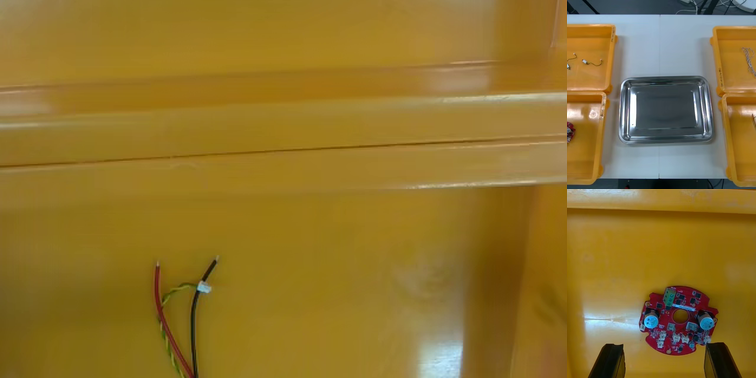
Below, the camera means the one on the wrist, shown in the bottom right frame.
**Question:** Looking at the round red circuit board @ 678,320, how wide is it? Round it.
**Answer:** Measured across, the round red circuit board @ 678,320 comes to 9cm.

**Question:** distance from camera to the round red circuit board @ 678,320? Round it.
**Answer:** Along the camera's viewing axis, the round red circuit board @ 678,320 is 22cm out.

